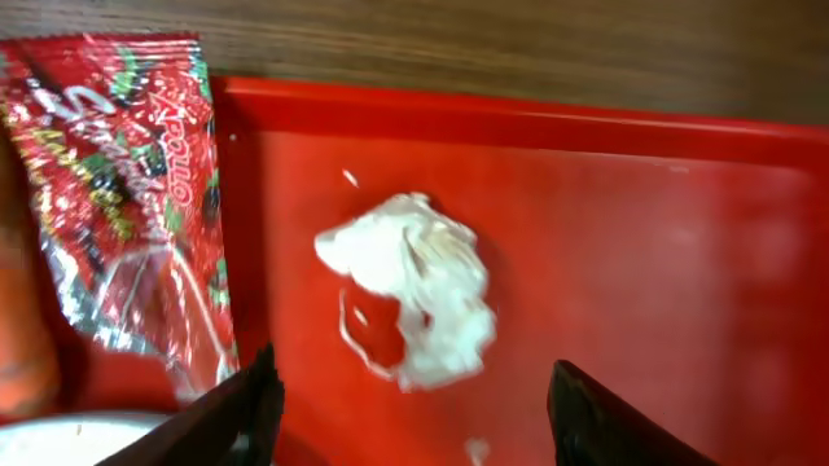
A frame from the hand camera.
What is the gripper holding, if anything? Nothing; its fingers are open.
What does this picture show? An open two-fingered gripper is over a red tray with a crumpled white item in it and a shiny red wrapper at the left.
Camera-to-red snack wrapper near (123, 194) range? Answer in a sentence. From the viewpoint of this photo, the red snack wrapper near (123, 194) is 132 mm away.
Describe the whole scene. A red tray sits on a dark brown wooden surface, with a crumpled white piece of tissue or thin plastic lying in it. To the left are a shiny red patterned wrapper with the word APOLLO on it, a blurry orange-brown object and the edge of something white. Two dark gripper fingers reach in from the bottom of the view.
